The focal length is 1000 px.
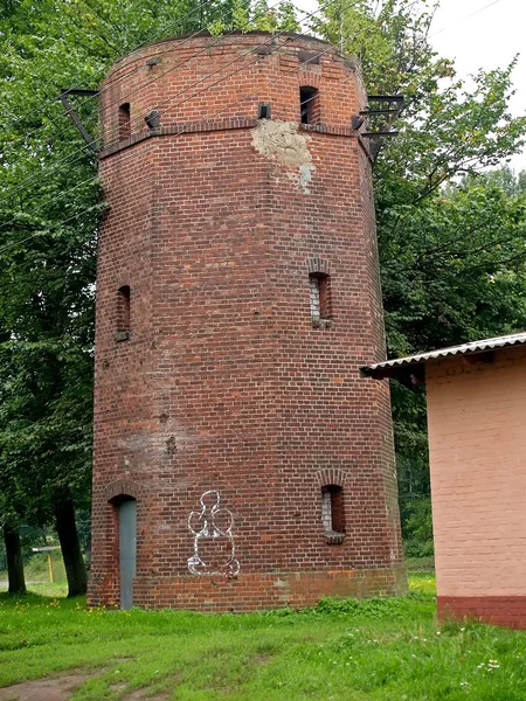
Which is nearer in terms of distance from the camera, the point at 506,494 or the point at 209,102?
the point at 506,494

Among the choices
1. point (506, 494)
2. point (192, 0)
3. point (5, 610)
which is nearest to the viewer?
point (506, 494)

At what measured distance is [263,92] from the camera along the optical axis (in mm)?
17938

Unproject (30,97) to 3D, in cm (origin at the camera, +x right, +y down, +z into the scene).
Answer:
(-501, -546, 2156)

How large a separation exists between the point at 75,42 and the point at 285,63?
7807mm

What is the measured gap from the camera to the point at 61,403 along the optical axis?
20859mm

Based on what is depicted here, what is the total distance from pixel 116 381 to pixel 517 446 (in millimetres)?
8075

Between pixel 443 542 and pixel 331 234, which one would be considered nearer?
pixel 443 542

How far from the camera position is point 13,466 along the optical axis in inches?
813

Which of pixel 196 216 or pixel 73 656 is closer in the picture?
pixel 73 656

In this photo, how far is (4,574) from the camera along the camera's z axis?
189ft

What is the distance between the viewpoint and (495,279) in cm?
2172

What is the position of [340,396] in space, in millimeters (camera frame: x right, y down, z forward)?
(1333, 792, 17125)

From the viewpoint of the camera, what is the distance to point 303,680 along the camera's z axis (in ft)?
33.8

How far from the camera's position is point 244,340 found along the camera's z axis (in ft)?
55.3

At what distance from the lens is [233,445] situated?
16484 mm

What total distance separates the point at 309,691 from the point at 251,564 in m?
6.03

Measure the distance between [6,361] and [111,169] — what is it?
568cm

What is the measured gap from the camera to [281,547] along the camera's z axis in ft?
52.7

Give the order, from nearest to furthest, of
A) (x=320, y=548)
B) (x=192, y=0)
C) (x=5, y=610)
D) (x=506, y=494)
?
(x=506, y=494) < (x=320, y=548) < (x=5, y=610) < (x=192, y=0)

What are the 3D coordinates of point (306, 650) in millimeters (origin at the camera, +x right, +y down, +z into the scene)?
(515, 3523, 11734)

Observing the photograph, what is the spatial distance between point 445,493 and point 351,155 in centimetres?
808

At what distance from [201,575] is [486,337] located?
930 cm
